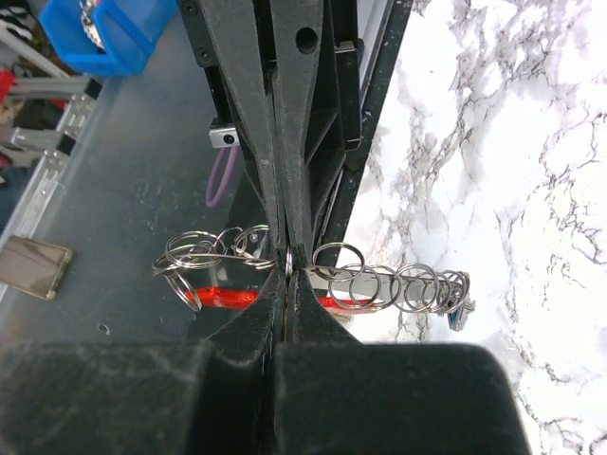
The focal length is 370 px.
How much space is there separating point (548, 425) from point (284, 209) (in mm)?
294

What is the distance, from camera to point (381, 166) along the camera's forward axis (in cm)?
41.4

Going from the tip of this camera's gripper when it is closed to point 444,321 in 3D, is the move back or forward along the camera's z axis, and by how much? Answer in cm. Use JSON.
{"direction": "forward", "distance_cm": 18.9}

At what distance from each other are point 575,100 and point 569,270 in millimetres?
171

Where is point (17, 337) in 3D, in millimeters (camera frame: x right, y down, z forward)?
(-431, 162, 549)

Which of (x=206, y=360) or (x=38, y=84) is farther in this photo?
(x=38, y=84)

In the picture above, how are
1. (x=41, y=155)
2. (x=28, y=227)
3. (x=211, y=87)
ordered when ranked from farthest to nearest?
(x=41, y=155)
(x=28, y=227)
(x=211, y=87)

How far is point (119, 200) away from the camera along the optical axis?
1.848 feet

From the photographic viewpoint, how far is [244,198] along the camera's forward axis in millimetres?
469

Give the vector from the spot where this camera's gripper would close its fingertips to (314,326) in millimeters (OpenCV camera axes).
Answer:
(8, 4, -59)

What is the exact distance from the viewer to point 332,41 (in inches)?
5.96

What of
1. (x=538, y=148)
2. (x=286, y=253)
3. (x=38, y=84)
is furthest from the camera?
(x=38, y=84)

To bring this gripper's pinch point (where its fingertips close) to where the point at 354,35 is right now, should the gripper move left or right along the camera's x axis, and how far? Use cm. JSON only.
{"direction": "right", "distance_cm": 2.8}

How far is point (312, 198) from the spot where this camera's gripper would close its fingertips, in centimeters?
3.5

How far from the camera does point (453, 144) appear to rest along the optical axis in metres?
0.390

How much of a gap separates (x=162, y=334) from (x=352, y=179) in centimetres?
29.3

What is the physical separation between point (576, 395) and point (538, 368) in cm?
2.9

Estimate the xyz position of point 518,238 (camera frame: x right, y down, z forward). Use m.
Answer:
(0.193, 0.008, 0.336)

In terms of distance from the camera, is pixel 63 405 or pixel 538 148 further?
pixel 538 148

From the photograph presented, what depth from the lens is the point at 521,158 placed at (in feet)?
1.175

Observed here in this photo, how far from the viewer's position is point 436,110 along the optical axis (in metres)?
0.411

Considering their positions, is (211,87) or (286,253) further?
(211,87)

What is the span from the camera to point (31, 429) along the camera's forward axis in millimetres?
30

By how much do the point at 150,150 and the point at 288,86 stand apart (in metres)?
0.505

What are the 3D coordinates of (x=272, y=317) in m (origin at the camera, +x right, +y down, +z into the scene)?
(-0.009, 0.023, 0.096)

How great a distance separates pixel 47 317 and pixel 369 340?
475 mm

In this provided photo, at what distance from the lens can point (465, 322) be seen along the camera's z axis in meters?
0.329
